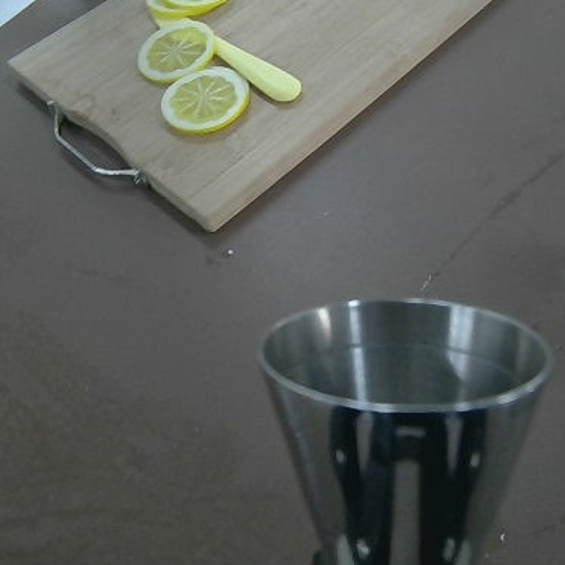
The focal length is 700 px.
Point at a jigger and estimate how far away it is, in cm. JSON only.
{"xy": [431, 392], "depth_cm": 18.3}
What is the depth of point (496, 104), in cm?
46.8
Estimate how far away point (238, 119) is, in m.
0.461
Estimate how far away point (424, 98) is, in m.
0.480
